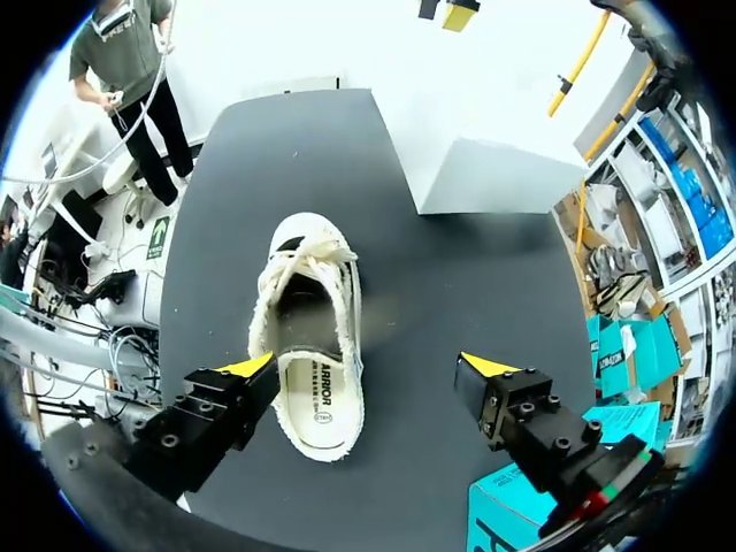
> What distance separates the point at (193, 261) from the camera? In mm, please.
It's about 272 mm away.
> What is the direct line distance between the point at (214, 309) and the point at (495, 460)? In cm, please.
About 41.0 cm.
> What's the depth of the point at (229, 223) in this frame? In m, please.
It's 0.299 m away.
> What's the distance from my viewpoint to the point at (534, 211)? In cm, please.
The point at (534, 211) sits about 36.1 cm away.
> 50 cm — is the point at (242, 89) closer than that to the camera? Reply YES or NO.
NO
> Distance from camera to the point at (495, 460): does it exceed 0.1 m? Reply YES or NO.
YES
